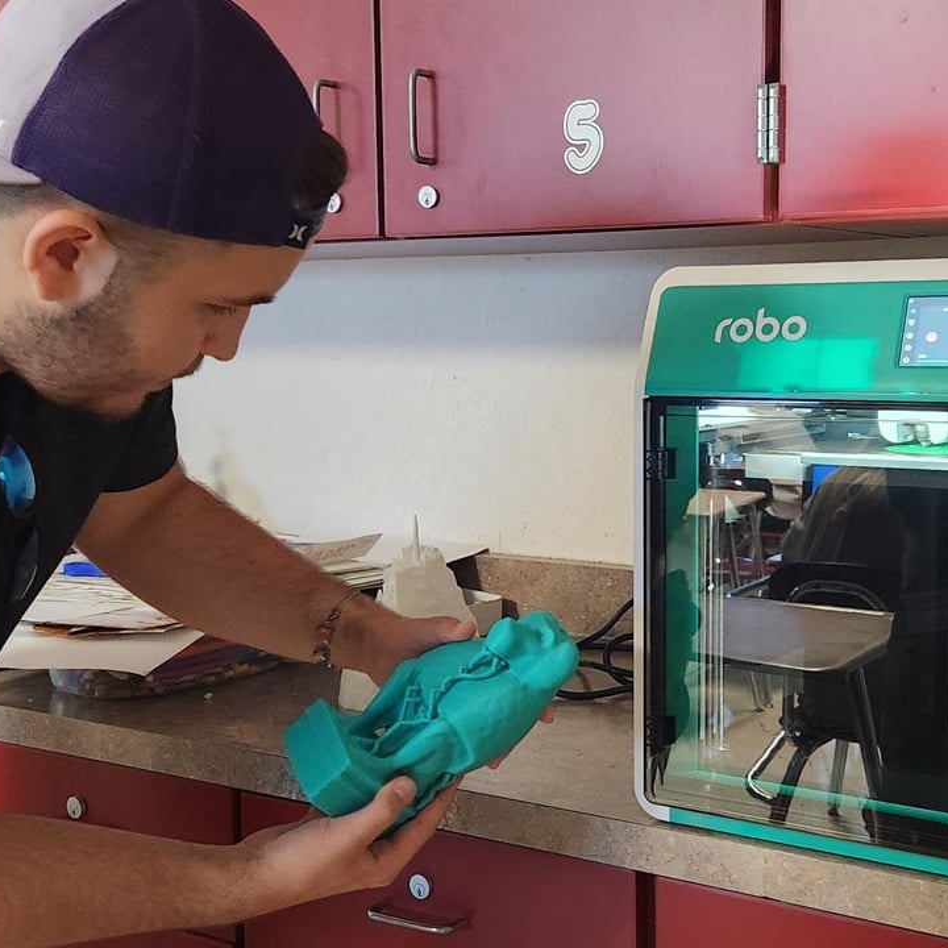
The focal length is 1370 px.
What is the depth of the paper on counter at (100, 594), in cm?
184.8
